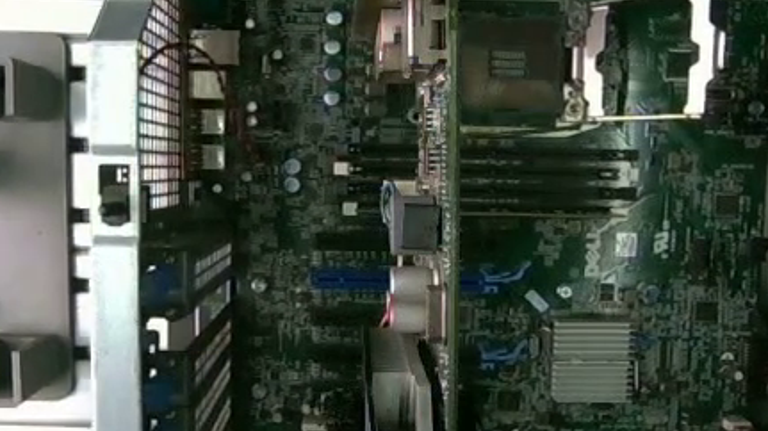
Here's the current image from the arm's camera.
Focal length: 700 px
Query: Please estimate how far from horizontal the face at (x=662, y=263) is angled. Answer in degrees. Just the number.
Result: 1
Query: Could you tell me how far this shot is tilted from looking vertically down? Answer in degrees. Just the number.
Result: 4
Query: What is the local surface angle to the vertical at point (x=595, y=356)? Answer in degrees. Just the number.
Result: 89
